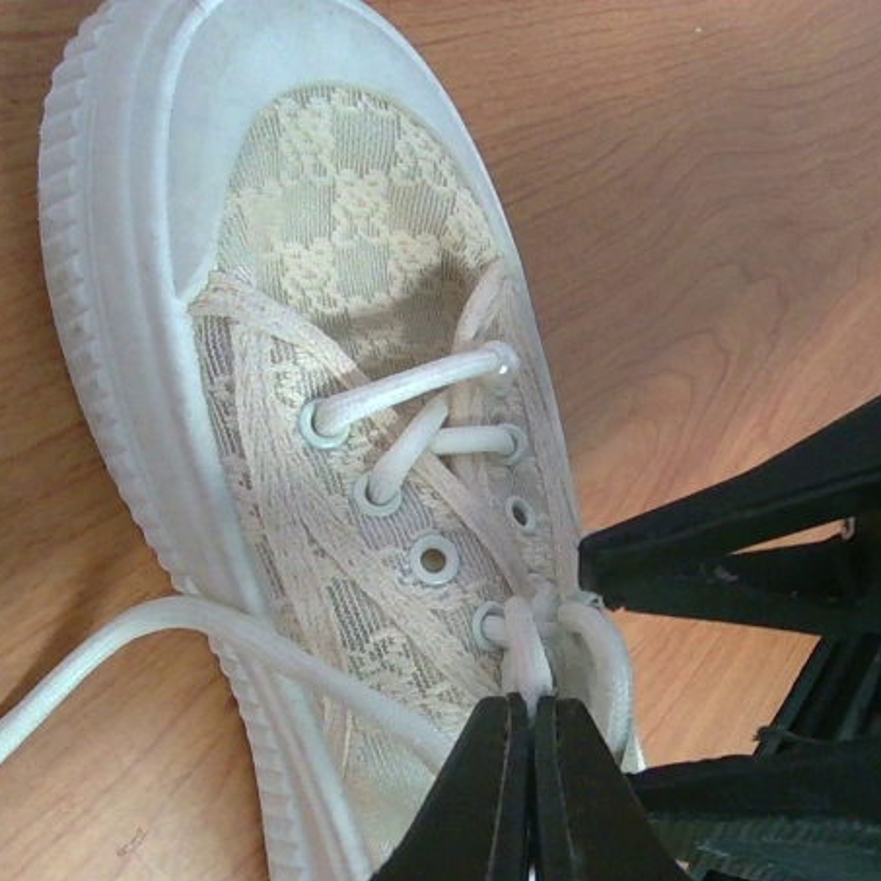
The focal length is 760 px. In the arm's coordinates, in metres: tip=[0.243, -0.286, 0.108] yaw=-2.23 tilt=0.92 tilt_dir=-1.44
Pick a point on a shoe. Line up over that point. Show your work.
Shoe: at (294, 319)
Going straight down, the gripper lands at: (369, 710)
Gap right in the image ≈ -0.013 m
Gap up in the image ≈ 0.066 m
Image right, in the arm's axes = (cos(yaw), sin(yaw)) = (cos(-2.23), sin(-2.23)) = (-0.612, -0.790)
Image up, in the arm's axes = (-sin(yaw), cos(yaw)) = (0.790, -0.612)
Move = gap right × image right + gap up × image up = -0.013 × (-0.612, -0.790) + 0.066 × (0.790, -0.612) = (0.060, -0.030) m
Target = tip + move = (0.243, -0.286) + (0.060, -0.030) = (0.303, -0.316) m
Length of the move = √(0.060² + (-0.030)²) = 0.067 m
Lined up to begin with (within 0.02 m)? 0.067 ≥ 0.02, so no
